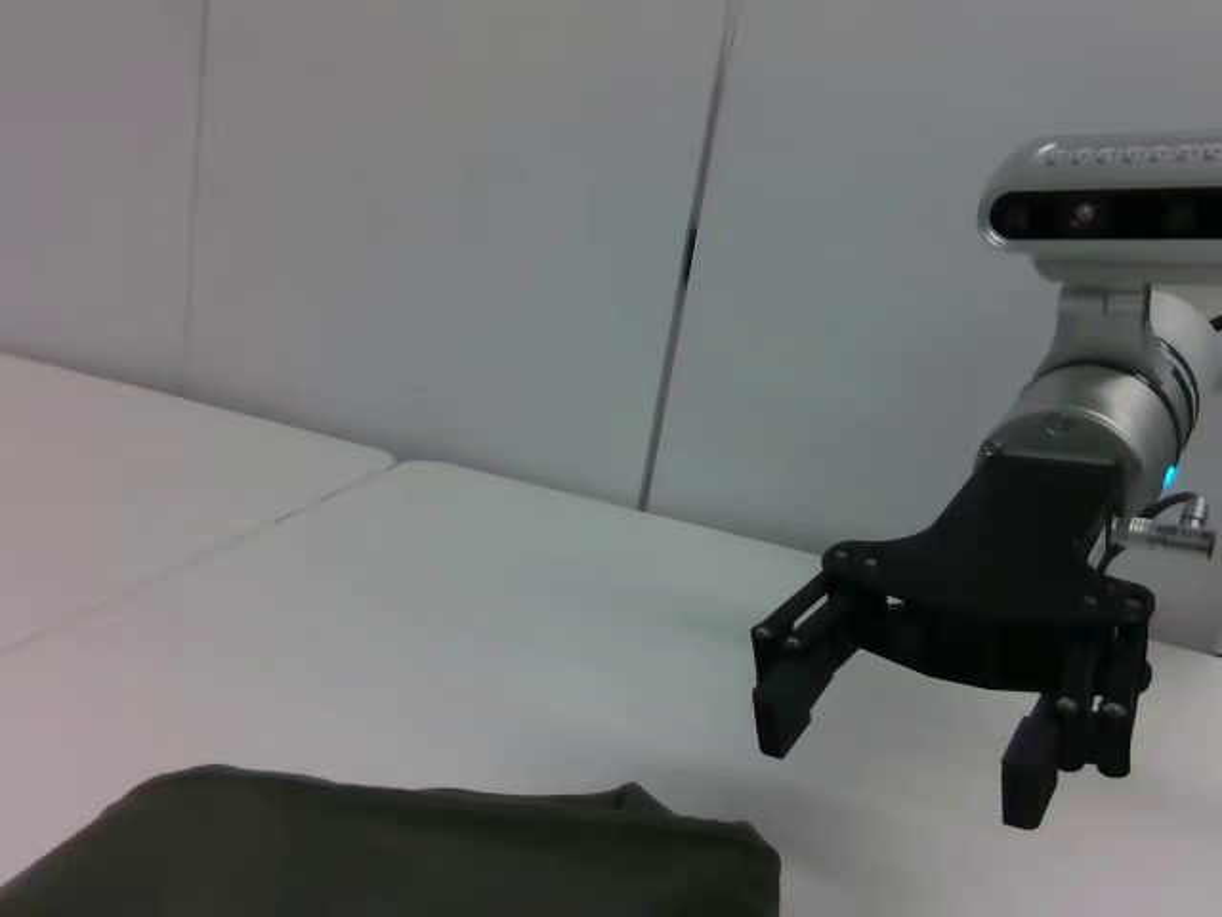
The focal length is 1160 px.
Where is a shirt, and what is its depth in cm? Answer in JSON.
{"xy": [380, 849], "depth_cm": 39.5}
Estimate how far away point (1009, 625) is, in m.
0.324
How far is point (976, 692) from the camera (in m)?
0.597
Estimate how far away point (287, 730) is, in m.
0.460
